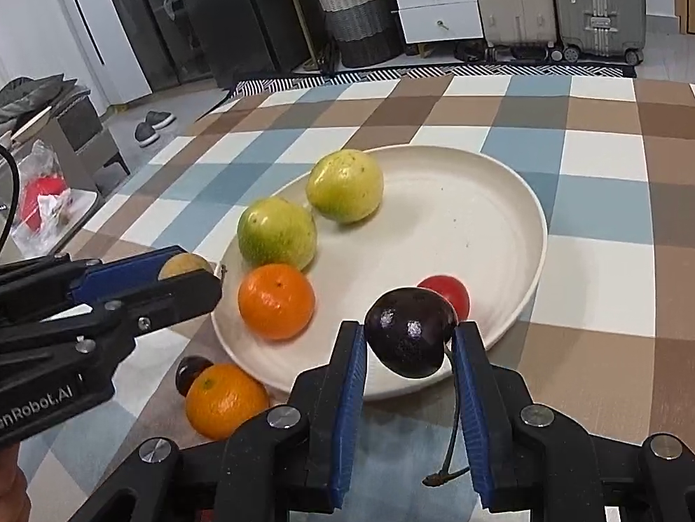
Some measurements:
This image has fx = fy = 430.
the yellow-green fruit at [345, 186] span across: 4.9 cm
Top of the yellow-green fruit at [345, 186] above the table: 5.1 cm
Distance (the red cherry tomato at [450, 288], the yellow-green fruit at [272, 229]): 10.5 cm
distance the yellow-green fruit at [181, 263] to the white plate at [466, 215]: 17.2 cm
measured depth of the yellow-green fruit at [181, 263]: 16.6 cm
